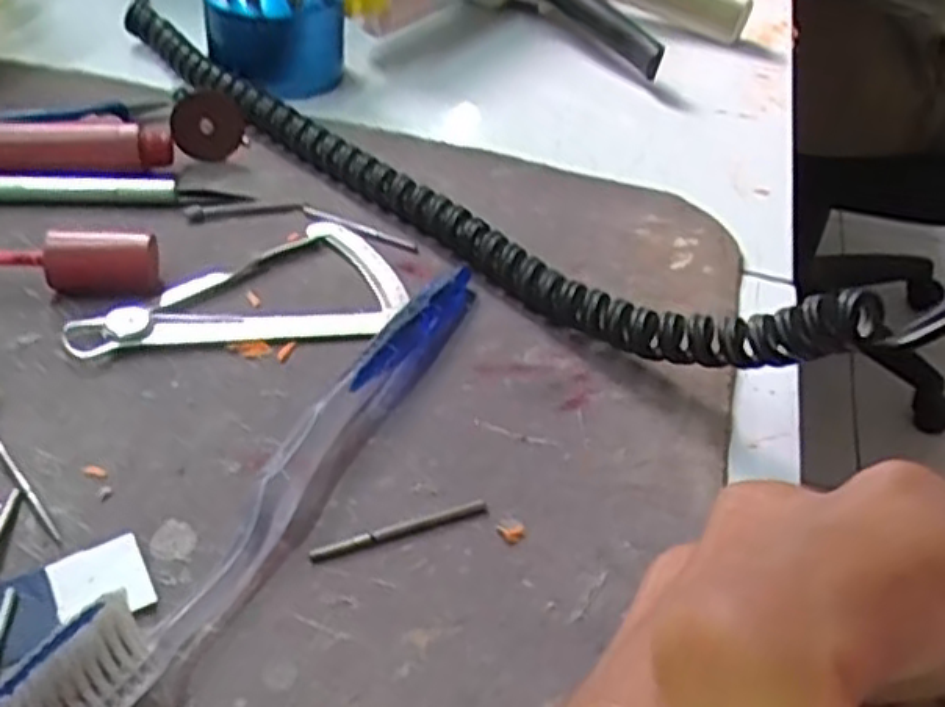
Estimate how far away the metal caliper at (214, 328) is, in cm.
28.0
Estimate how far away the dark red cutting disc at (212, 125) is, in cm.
34.5
